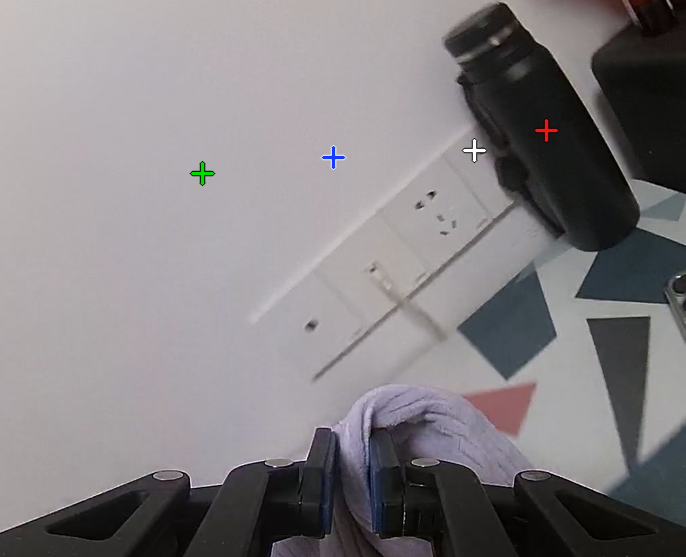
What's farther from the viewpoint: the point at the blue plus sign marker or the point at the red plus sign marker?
point at the blue plus sign marker
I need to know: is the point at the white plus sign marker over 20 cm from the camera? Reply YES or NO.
YES
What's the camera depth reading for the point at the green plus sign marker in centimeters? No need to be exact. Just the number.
47
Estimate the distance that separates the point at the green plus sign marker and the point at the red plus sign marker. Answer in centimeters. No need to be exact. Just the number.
32
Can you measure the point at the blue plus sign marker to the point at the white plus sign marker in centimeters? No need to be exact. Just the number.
14
